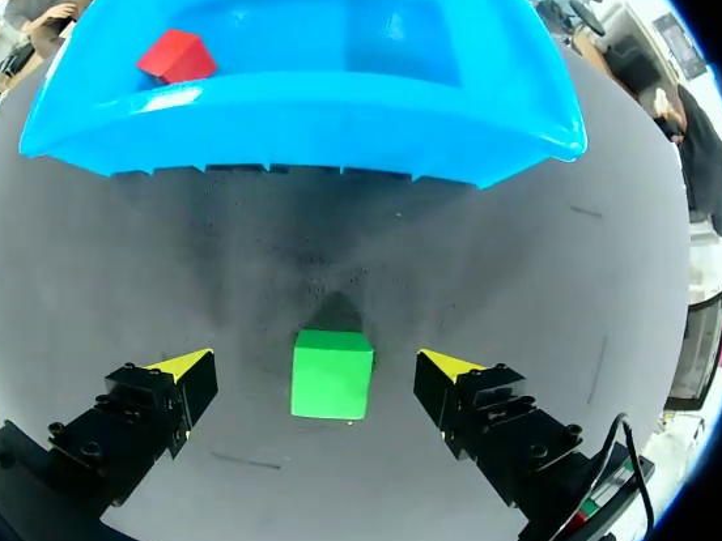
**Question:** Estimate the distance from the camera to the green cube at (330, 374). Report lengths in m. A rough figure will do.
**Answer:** Depth: 0.10 metres.

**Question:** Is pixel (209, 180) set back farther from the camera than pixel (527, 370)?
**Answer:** no

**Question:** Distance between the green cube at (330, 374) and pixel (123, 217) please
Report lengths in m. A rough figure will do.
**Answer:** Somewhere around 0.14 metres.

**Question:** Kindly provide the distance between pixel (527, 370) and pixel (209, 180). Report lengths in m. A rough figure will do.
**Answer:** Roughly 0.20 metres in a straight line.

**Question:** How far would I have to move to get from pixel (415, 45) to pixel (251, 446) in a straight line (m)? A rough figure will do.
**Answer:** ~0.25 metres

